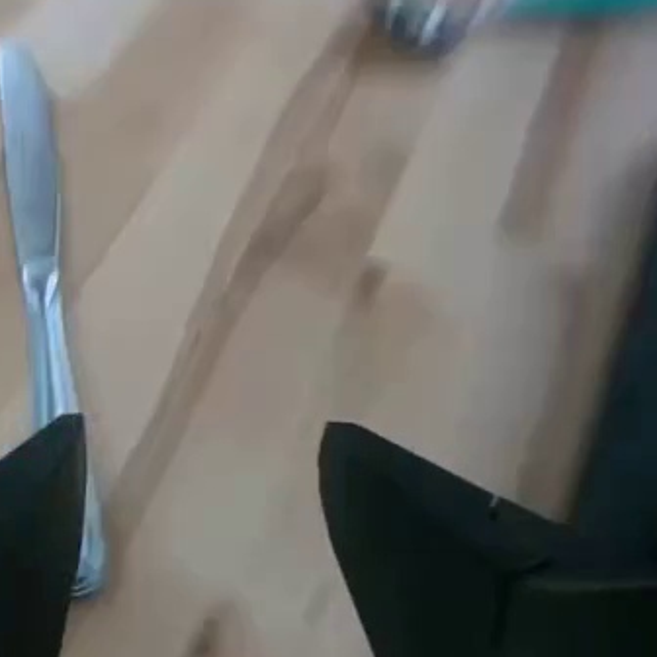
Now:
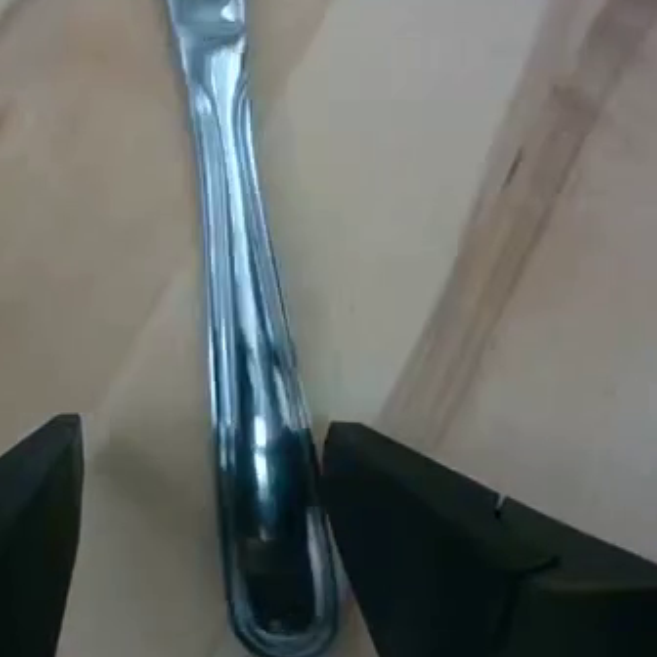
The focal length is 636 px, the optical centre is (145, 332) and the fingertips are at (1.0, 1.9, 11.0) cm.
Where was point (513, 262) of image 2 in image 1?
[195, 387]
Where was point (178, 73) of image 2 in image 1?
[23, 285]
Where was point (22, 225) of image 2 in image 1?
out of view
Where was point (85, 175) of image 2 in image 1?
out of view
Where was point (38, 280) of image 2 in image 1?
out of view
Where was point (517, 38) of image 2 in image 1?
[200, 274]
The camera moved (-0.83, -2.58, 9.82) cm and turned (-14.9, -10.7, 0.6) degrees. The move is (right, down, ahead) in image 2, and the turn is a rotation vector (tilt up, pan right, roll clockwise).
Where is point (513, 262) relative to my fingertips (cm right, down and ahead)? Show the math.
In image 1: (195, 387)
Lens distortion: small
With the camera's turn undone = (195, 387) rotated by (14.9, 10.7, -0.6) degrees = (319, 218)
Disparity in x = 319 - 513 = -194 px
Pixels from centre = 319 - 145 = 174 px
Depth = (focal length * move right - pixels from centre * move ahead) / disparity = (636 * (-0.83) - 174 * 9.82) / (-194) = (-527.88 - 1708.68) / (-194) = -2236.56 / (-194) = 11.5 cm
Right of the camera = (x - centre x) * depth / focal length = (513 - 145) * 11.5 / 636 = 6.7 cm
Down from the camera = (y - centre y) * depth / focal length = (262 - 332) * 11.5 / 636 = -1.3 cm
Offset = (right, down, depth) - fingertips = (6.7, -1.3, 11.5) - (1.0, 1.9, 11.0) = (5.7, -3.2, 0.5) cm
Between the fingers? no
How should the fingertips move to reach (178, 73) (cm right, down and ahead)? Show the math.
In image 1: (23, 285)
Lens distortion: small
With the camera's turn undone = (23, 285) rotated by (14.9, 10.7, -0.6) degrees = (139, 114)
Disparity in y = 114 - 73 = 41 px
Pixels from centre = 114 - 332 = -218 px
Depth = (focal length * move down - pixels from centre * move ahead) / disparity = (636 * (-2.58) - (-218) * 9.82) / 41 = (-1640.88 - (-2140.76)) / 41 = 499.88 / 41 = 12.2 cm
Right of the camera = (x - centre x) * depth / focal length = (178 - 145) * 12.2 / 636 = 0.6 cm
Down from the camera = (y - centre y) * depth / focal length = (73 - 332) * 12.2 / 636 = -5.0 cm
Offset = (right, down, depth) - fingertips = (0.6, -5.0, 12.2) - (1.0, 1.9, 11.0) = (-0.4, -6.9, 1.2) cm
Between the fingers? no
